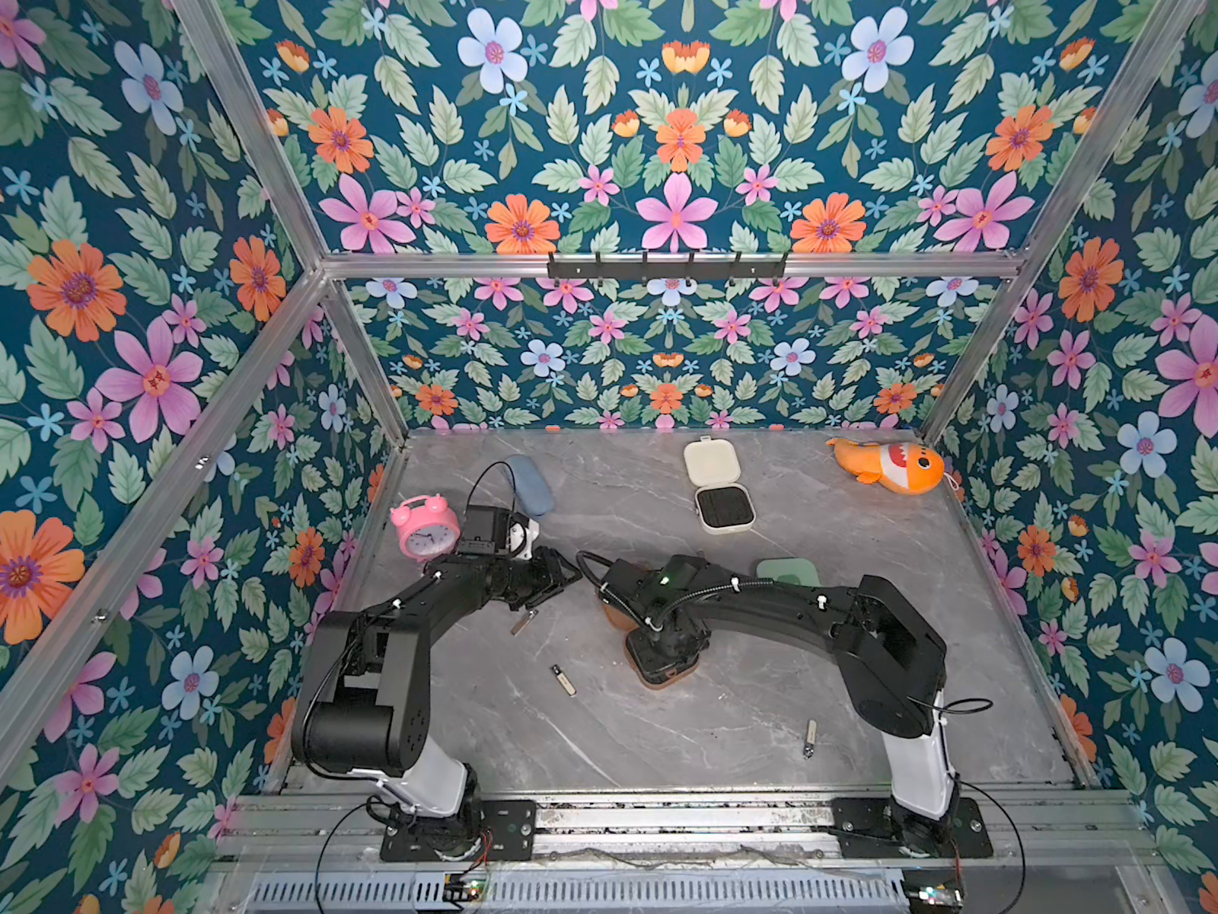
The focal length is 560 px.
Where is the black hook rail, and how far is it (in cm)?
(690, 270), 93.6 cm
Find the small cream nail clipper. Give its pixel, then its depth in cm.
(572, 688), 87.5 cm
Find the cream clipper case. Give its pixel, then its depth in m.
(724, 505), 1.098 m
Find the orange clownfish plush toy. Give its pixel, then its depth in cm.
(901, 468), 106.5 cm
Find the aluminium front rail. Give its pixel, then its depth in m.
(250, 830), 0.766 m
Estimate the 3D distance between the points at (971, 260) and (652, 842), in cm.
103.9
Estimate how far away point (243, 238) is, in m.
0.80
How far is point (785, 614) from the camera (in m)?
0.55
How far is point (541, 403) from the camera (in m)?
1.21
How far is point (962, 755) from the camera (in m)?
0.81
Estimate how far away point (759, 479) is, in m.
1.15
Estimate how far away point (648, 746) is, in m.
0.83
